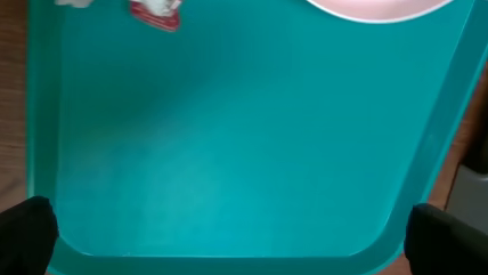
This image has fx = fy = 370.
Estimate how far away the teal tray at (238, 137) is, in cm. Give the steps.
Physical span ≈ 30.4 cm
Opposite edges: (27, 97), (468, 97)
Span in pixels = 468 − 27 = 441 px
Depth = focal length × physical span ÷ span in pixels = 370 × 30.4 ÷ 441 = 25.5 cm
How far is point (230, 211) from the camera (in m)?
0.29
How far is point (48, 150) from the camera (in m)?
0.24
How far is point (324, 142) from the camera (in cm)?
28.3
